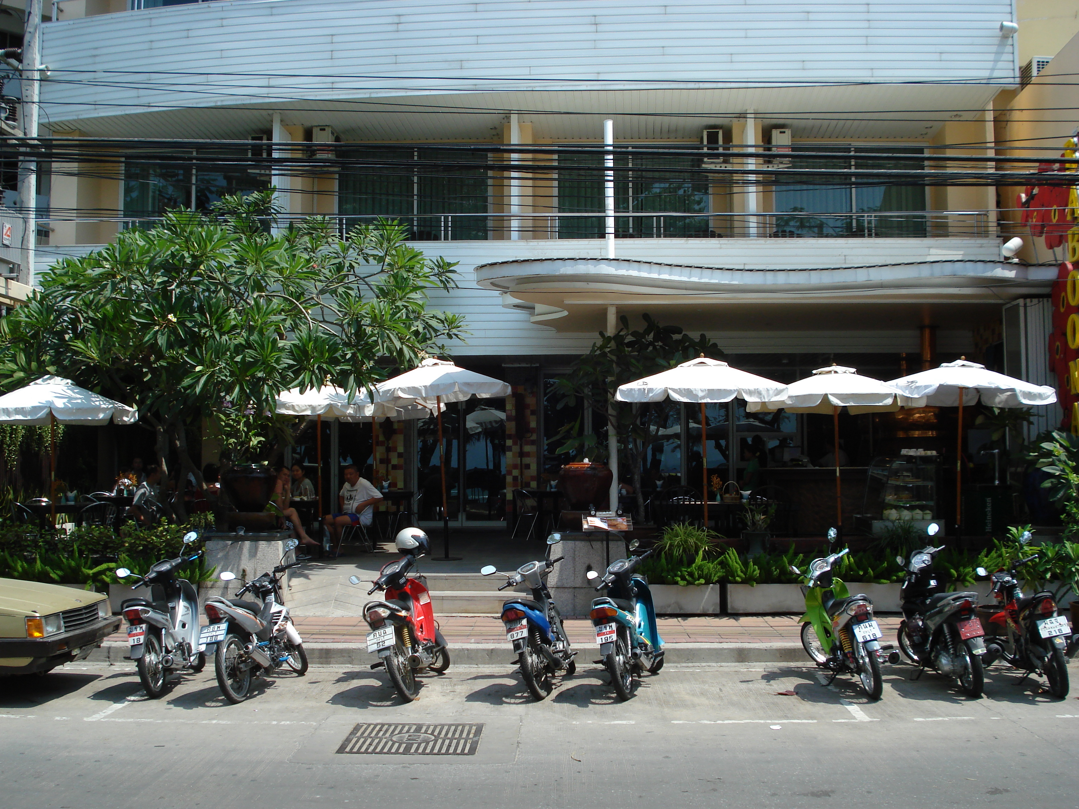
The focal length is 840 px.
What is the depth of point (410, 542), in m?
7.590
